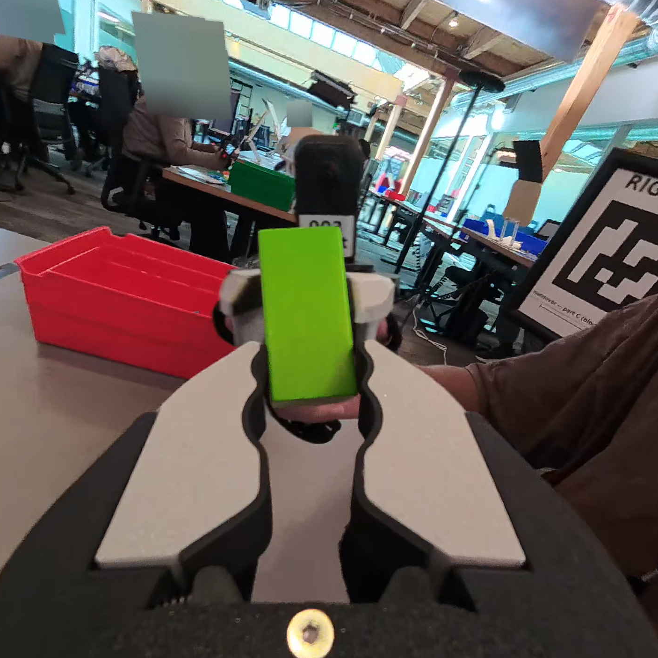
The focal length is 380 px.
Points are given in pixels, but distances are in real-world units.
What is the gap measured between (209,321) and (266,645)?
417 mm

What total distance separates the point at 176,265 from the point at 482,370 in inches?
19.24

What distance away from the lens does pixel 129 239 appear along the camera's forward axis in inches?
23.48

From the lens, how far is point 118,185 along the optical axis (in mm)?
2174

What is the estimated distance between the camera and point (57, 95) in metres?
3.054

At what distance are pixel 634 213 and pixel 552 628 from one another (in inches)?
30.28

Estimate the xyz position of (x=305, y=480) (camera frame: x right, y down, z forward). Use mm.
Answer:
(-27, 168, 394)

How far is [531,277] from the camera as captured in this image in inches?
29.56

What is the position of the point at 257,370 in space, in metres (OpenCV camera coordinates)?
(-0.022, 0.013, 0.111)

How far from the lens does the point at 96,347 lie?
45.5 centimetres

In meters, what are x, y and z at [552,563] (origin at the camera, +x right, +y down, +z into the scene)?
(0.036, 0.038, 0.058)

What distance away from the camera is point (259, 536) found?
0.068 m

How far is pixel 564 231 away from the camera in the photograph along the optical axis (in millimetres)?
712

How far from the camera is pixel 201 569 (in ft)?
0.190

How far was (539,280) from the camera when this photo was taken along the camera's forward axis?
73.9 cm
